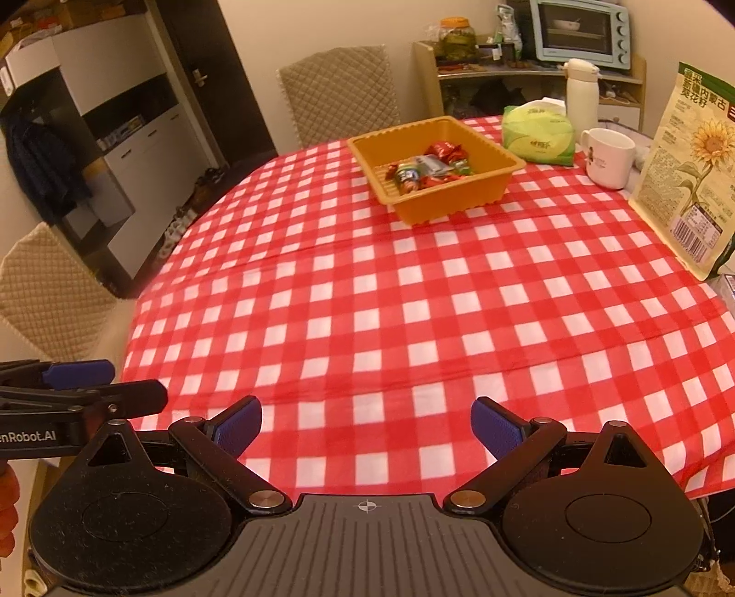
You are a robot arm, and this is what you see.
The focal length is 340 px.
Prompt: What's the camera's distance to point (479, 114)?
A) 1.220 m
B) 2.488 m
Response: A) 1.220 m

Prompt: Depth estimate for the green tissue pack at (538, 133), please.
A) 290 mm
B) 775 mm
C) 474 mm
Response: C) 474 mm

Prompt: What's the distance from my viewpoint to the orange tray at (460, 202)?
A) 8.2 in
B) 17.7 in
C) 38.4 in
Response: B) 17.7 in

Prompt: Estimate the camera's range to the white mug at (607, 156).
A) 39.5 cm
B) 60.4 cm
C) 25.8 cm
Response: A) 39.5 cm

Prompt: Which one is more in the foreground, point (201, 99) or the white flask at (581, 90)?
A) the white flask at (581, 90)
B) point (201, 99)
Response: A) the white flask at (581, 90)

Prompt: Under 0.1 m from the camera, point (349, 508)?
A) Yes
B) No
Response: A) Yes

